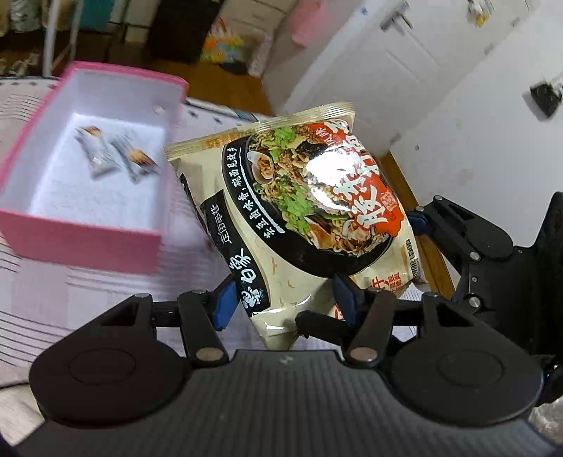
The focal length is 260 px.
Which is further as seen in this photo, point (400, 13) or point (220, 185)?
point (400, 13)

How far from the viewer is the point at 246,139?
165 millimetres

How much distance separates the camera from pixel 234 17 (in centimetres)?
133.1

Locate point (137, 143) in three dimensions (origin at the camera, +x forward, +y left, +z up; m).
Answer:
(0.376, 0.247, 0.122)

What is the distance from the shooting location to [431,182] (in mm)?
1641

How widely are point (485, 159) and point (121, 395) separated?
1874mm

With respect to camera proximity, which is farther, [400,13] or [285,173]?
[400,13]

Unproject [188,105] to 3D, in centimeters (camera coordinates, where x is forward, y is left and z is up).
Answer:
(49.1, 20.3, 23.5)

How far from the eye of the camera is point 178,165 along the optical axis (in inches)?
6.31

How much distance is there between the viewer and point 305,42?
124.3cm

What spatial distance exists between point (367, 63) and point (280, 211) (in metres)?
1.47

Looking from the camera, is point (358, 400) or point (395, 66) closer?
point (358, 400)

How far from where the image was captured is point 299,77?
132.1 centimetres

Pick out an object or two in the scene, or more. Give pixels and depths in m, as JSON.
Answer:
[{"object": "white cupboard", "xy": [405, 70], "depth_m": 1.305}, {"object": "bed", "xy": [70, 299], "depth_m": 0.211}]

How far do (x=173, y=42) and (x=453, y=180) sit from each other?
6.457 feet

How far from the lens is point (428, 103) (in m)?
1.56

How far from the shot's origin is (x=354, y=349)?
0.06m

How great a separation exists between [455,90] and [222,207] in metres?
2.02
